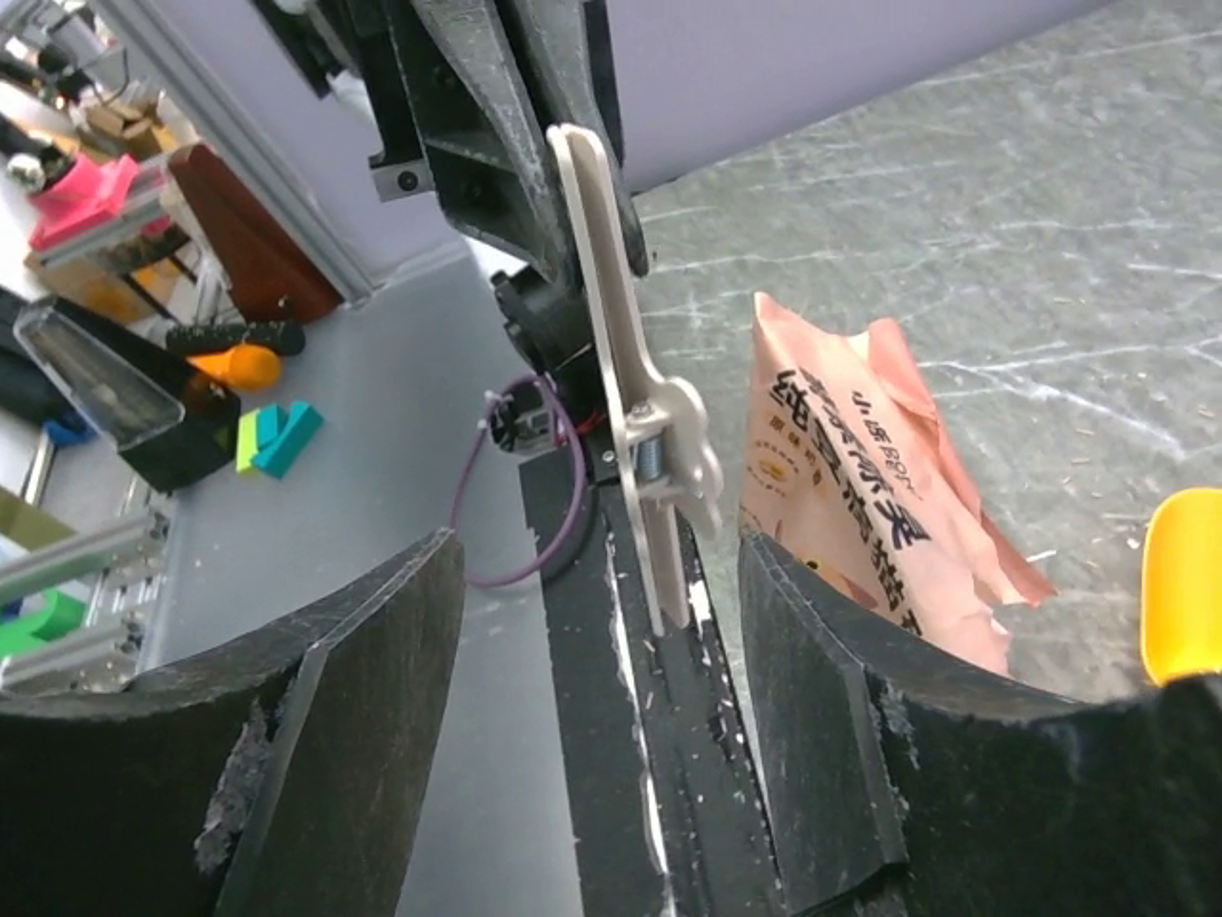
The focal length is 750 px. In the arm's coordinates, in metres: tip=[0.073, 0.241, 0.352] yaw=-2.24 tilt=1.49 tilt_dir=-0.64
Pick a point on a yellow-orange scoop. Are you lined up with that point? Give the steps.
Yellow-orange scoop: pixel (1180, 568)
Where the gripper would land, going straight down: (833, 824)
Offset right in the picture ~ 0.203 m
Offset up in the picture ~ 0.108 m
Picture right, in the arm's axes = (cos(yaw), sin(yaw)) = (cos(-2.24), sin(-2.24)) = (-0.620, -0.784)
Picture up, in the arm's axes = (-sin(yaw), cos(yaw)) = (0.784, -0.620)
Move = offset right * picture right + offset up * picture up = 0.203 * (-0.620, -0.784) + 0.108 * (0.784, -0.620) = (-0.041, -0.226) m
New position = tip + move = (0.073, 0.241) + (-0.041, -0.226) = (0.032, 0.015) m
Distance to move = sqrt((-0.041)**2 + (-0.226)**2) = 0.230 m
Lined up (within 0.02 m)? 0.230 >= 0.02, so no
